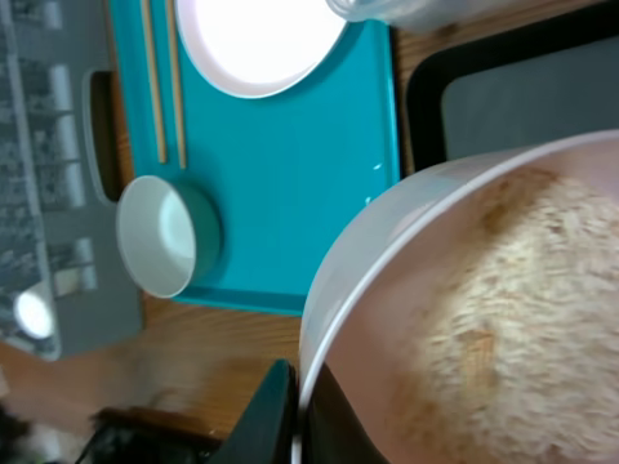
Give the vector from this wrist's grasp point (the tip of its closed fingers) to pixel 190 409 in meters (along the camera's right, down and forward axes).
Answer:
(-0.141, 0.179, 0.402)

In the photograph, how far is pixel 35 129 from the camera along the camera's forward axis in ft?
1.372

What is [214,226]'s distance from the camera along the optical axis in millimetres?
399

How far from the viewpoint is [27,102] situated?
41.0cm

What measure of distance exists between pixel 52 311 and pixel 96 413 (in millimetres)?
284

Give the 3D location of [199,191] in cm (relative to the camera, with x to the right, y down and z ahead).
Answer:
(-11.1, -4.1, 41.7)

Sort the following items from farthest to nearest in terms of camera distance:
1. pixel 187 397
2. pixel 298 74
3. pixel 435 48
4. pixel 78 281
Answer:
pixel 187 397
pixel 78 281
pixel 298 74
pixel 435 48

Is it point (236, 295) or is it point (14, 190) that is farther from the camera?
point (14, 190)

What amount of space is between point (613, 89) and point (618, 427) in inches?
7.52

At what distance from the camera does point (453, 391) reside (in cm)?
14.0

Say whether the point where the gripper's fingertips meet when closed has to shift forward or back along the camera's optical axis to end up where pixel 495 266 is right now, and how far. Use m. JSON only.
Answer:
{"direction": "forward", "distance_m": 0.042}

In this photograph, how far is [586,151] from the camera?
107 millimetres

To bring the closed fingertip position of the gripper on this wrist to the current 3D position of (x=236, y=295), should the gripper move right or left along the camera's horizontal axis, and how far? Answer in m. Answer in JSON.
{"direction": "left", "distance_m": 0.069}

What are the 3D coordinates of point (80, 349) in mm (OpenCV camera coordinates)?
(-258, 133, 462)

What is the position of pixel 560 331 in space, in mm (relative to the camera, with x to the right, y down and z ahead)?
(81, 32, 137)

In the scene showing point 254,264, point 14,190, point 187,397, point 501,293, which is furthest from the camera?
point 14,190

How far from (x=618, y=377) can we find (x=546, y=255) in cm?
4.4

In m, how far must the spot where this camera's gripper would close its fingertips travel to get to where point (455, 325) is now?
0.068

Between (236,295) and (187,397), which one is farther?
(187,397)

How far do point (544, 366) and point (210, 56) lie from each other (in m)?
0.355

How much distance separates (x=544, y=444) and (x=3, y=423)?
110.6 centimetres

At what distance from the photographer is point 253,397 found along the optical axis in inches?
2.92

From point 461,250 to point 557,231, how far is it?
0.030 meters

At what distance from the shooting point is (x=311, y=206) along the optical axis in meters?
0.358

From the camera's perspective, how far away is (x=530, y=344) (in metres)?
0.139

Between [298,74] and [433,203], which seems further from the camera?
[298,74]

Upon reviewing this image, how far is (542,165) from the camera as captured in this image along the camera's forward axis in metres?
0.119
